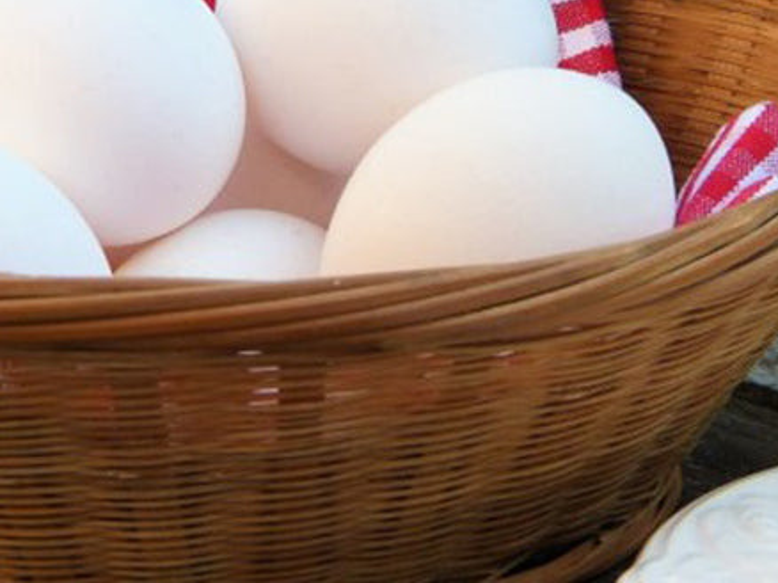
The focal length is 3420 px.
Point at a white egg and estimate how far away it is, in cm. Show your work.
Location: (503, 178)
Edge pixels: (333, 217), (663, 143)
Apparent size = √((663 − 333)² + (217 − 143)²) = 338 px
True size ≈ 5.3 cm
Distance from the camera = focal length × true size ÷ apparent size = 3420 × 5.3 ÷ 338 = 53.6 cm
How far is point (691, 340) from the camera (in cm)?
52.5
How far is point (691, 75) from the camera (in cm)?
63.3
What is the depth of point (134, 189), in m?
0.560
